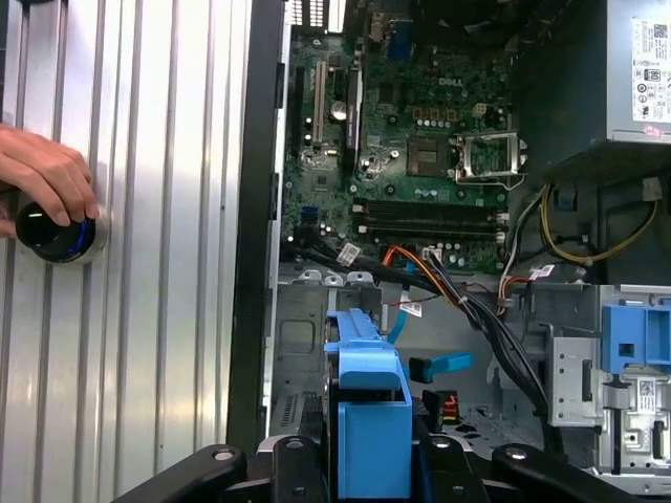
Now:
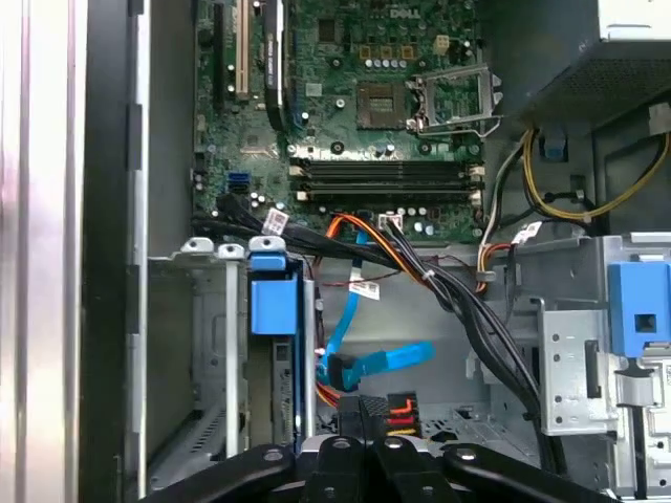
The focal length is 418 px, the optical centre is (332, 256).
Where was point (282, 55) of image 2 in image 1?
[359, 121]
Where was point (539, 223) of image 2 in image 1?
[552, 266]
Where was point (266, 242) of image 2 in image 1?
[359, 276]
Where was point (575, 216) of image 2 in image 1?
[580, 259]
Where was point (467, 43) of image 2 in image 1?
[500, 110]
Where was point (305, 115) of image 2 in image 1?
[367, 163]
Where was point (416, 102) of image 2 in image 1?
[456, 156]
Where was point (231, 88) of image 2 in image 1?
[307, 137]
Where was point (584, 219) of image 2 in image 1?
[587, 262]
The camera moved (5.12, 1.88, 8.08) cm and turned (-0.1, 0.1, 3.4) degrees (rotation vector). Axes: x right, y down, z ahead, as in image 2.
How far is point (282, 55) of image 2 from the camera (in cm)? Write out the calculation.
Same point in image 1: (359, 121)
Lens distortion: small
Corrected for the turn = (359, 121) rotated by (0.1, -0.1, -3.4) degrees = (350, 119)
Disparity in x = 350 - 282 = 68 px
Pixels from centre = 350 - 332 = 18 px
Depth = (focal length * move right - pixels from centre * move ahead) / disparity = (418 * 5.12 - 18 * 8.08) / 68 = (2140.16 - 145.44) / 68 = 1994.72 / 68 = 29.3 cm
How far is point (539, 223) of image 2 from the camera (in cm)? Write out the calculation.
Same point in image 1: (552, 266)
Lens distortion: small
Corrected for the turn = (552, 266) rotated by (0.1, -0.1, -3.4) degrees = (551, 252)
Disparity in y = 252 - 223 = 29 px
Pixels from centre = 252 - 256 = -4 px
Depth = (focal length * move down - pixels from centre * move ahead) / disparity = (418 * 1.88 - (-4) * 8.08) / 29 = (785.84 - (-32.32)) / 29 = 818.16 / 29 = 28.2 cm
